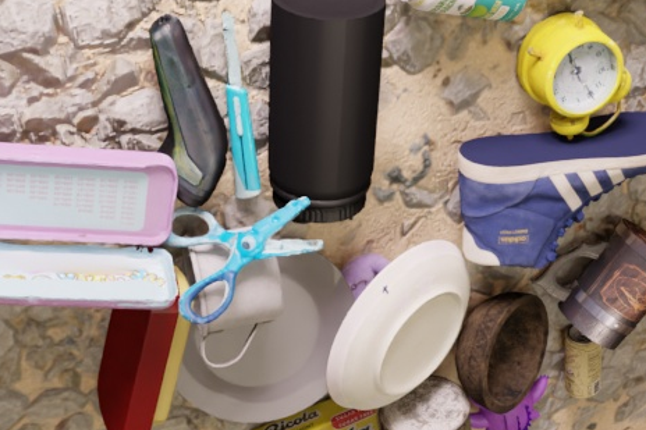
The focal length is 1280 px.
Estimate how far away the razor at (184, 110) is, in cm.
97.2
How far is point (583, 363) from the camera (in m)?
1.330
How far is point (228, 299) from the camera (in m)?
1.020
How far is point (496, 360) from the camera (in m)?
1.225
